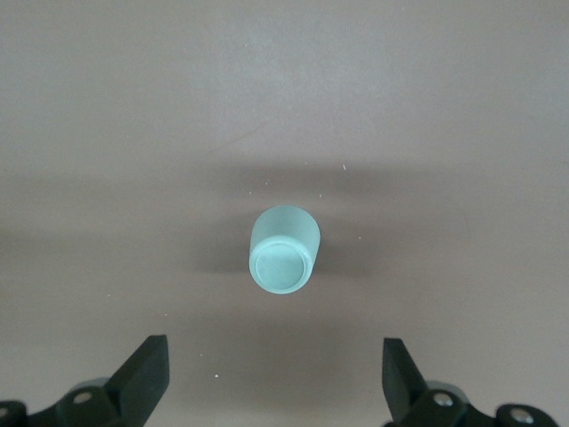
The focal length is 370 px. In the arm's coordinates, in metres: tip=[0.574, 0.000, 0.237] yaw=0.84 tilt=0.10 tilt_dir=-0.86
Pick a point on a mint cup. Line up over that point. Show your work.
Mint cup: at (283, 249)
Spot straight below the gripper: (291, 243)
Error right in the image ≈ -0.007 m
Error up in the image ≈ -0.006 m
Image right, in the arm's axes = (cos(yaw), sin(yaw)) = (cos(0.84), sin(0.84)) = (0.667, 0.745)
Image up, in the arm's axes = (-sin(yaw), cos(yaw)) = (-0.745, 0.667)
Move = error right × image right + error up × image up = -0.007 × (0.667, 0.745) + (-0.006) × (-0.745, 0.667) = (0.000, -0.009) m
Goal = tip + move = (0.574, 0.000) + (0.000, -0.009) = (0.574, -0.009) m
Distance to move = √(0.000² + (-0.009)²) = 0.009 m
Already lined up (within 0.02 m)? 0.009 < 0.02, so yes
